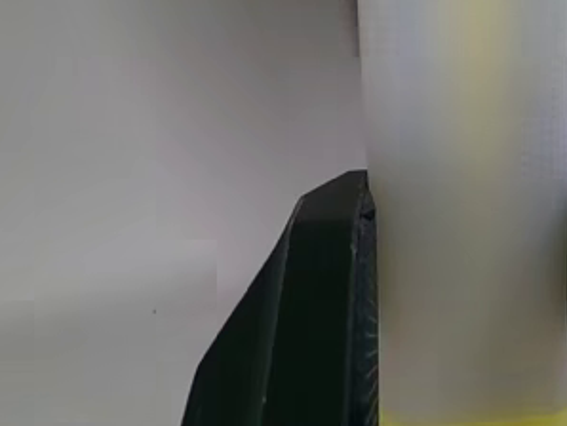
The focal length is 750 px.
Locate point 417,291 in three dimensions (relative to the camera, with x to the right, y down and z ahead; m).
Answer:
(0.016, 0.009, 0.087)

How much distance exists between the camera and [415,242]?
86 millimetres

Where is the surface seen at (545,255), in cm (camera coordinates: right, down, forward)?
(3.1, 0.5, 8.5)

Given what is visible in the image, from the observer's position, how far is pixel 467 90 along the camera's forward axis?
0.081 meters

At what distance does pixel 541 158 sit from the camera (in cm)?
8.3

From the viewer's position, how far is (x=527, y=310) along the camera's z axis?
87 millimetres

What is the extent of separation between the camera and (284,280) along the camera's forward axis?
0.071 m

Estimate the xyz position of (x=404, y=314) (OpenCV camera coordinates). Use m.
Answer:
(0.014, 0.012, 0.089)

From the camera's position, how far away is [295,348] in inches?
2.57

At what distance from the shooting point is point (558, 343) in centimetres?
8.8

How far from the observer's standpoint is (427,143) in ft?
0.272

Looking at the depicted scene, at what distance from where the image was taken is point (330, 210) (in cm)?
8.3
